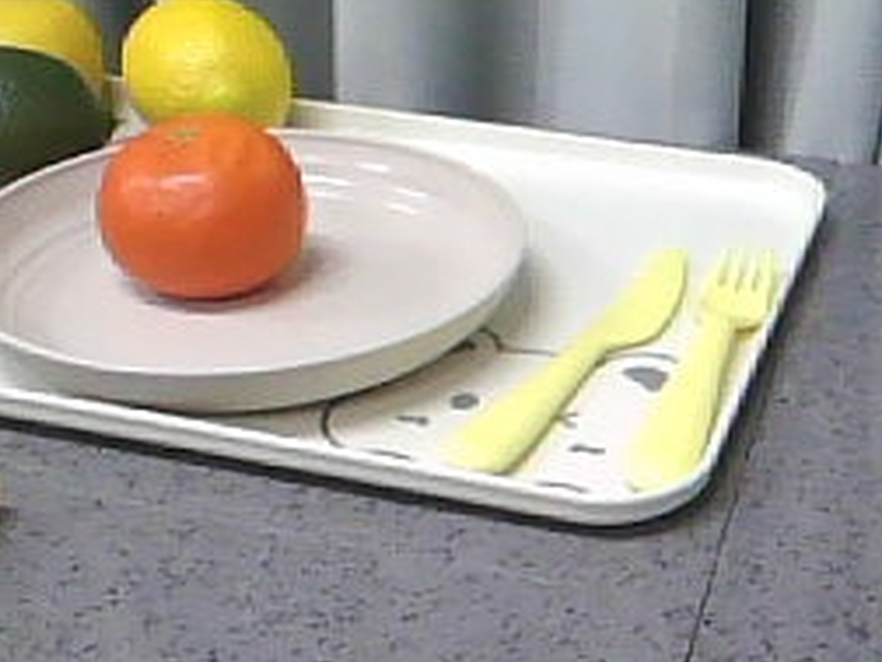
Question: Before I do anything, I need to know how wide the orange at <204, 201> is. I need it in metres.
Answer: 0.070 metres

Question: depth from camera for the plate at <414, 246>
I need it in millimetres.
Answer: 659 millimetres

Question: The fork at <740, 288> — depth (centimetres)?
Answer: 61.4 centimetres

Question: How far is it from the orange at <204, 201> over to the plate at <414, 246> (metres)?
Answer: 0.105 metres

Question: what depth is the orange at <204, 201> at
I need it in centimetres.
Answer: 57.6 centimetres

